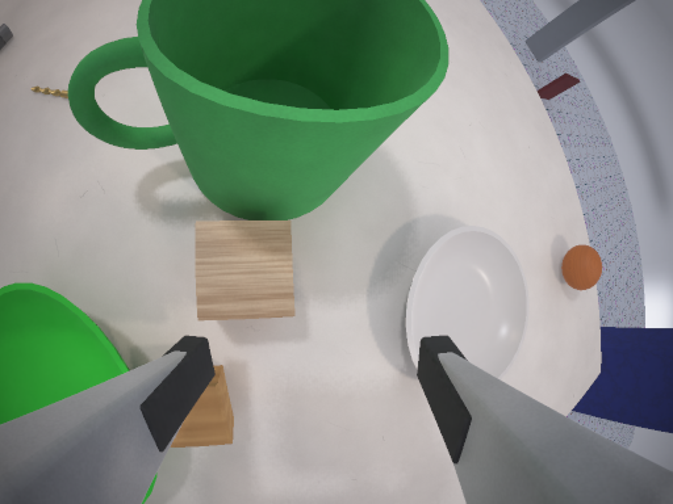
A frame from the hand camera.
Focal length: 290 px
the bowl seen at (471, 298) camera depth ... 7 in
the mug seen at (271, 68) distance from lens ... 5 in
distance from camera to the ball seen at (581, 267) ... 7 in
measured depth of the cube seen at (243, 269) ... 4 in
